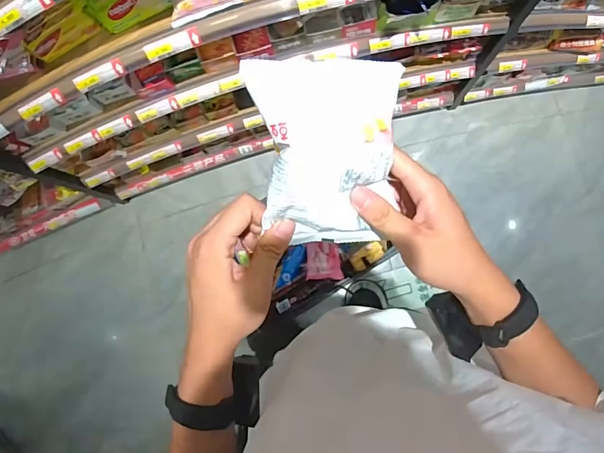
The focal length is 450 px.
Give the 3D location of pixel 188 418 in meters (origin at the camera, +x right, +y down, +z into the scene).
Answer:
(-0.102, 0.165, 0.363)

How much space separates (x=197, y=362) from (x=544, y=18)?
1.05 meters

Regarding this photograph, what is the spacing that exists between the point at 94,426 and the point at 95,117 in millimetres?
1242

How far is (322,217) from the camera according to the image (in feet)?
1.18

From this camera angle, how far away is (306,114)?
313mm

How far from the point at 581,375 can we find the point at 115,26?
2.773 feet

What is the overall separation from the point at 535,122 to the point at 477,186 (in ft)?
1.12

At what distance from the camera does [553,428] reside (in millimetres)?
256

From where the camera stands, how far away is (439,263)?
1.111ft

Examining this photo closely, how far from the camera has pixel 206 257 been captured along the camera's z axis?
1.157 feet

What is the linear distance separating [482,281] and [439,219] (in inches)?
2.45

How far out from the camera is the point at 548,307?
145.7 cm

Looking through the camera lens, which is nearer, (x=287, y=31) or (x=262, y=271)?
(x=262, y=271)

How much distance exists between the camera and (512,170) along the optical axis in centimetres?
148.4

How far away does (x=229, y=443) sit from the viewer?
0.38 metres

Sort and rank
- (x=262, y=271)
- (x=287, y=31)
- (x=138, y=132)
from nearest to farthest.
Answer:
(x=262, y=271) → (x=287, y=31) → (x=138, y=132)

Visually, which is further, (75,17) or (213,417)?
(75,17)

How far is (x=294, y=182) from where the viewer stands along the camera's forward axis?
0.33 metres

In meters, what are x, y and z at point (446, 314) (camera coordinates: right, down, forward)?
(0.137, 0.081, 0.408)

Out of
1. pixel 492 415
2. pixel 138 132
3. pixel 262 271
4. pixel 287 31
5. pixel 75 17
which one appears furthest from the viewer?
pixel 138 132

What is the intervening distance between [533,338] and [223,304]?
0.27 m

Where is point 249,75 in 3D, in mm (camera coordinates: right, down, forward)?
(-39, -110, 316)
